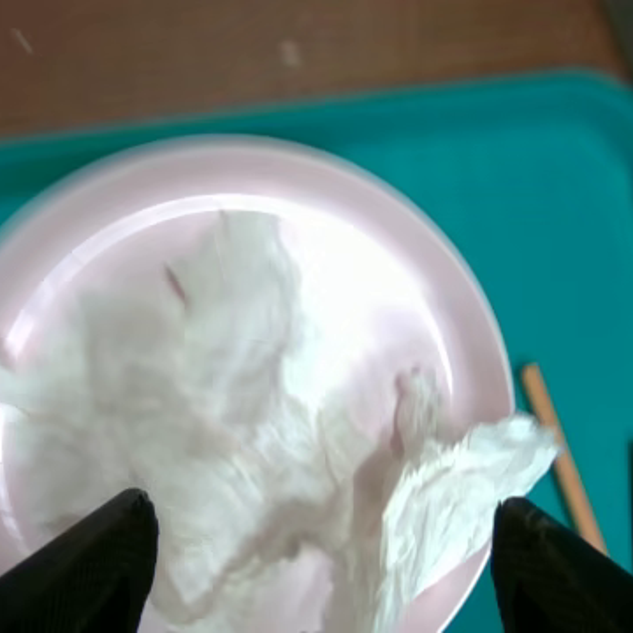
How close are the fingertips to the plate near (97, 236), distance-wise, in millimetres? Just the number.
127
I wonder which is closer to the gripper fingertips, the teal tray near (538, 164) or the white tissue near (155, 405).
white tissue
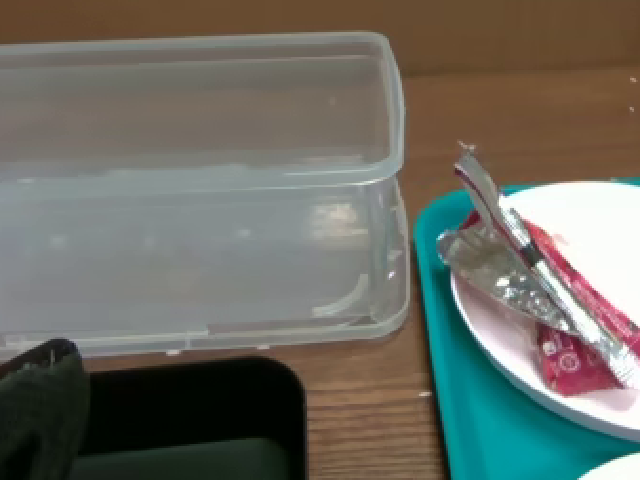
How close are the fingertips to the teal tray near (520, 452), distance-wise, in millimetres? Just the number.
199
